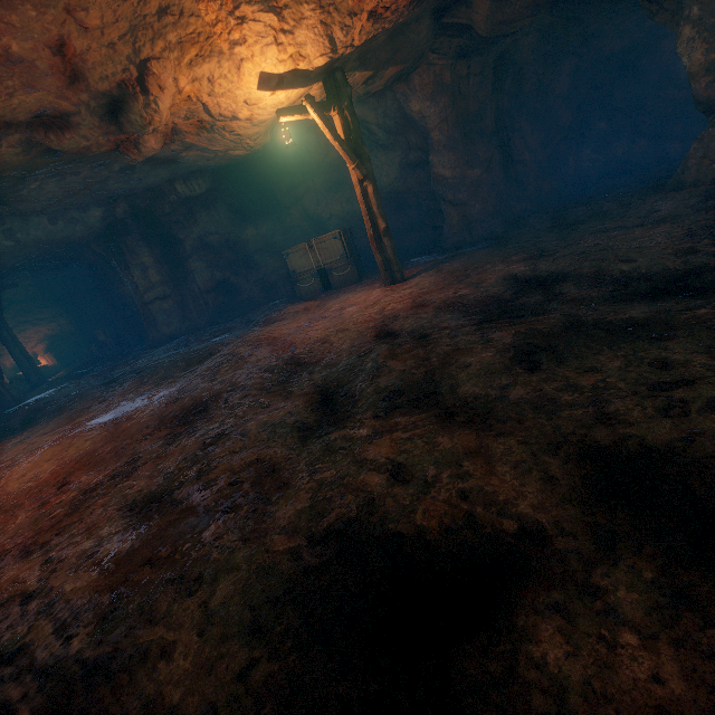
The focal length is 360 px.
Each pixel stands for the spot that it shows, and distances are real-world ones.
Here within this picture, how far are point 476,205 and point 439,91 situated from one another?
319 centimetres

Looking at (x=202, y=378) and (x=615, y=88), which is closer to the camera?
(x=202, y=378)

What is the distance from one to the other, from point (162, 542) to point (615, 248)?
6.38 metres

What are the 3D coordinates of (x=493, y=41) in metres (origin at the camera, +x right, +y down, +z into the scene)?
(3.35, -7.79, 8.82)

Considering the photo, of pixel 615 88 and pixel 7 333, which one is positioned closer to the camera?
pixel 615 88

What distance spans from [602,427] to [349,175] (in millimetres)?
14289

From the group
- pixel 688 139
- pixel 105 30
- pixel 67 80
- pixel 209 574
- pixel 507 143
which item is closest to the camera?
pixel 209 574

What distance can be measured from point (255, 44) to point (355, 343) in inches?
218

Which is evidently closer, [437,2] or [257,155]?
[437,2]

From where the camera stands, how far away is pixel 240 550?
214 cm

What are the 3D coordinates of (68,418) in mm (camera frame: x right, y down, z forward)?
(-5626, 1186, 6965)

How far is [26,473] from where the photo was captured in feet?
15.5

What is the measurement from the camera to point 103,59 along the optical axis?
5.57 metres

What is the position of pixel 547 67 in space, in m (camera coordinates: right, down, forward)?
(5.97, -9.09, 11.20)

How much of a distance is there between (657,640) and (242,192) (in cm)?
1575

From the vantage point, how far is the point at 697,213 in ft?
18.7

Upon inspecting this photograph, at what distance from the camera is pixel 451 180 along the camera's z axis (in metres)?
10.9

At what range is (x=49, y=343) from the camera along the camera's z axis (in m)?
19.1

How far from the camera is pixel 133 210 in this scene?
12625 millimetres

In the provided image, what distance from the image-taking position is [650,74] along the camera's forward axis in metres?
12.6

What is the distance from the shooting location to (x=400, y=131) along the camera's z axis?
1191 cm

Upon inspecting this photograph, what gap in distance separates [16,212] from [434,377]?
13730 millimetres

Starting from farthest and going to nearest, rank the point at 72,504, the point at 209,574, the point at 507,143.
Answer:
the point at 507,143, the point at 72,504, the point at 209,574
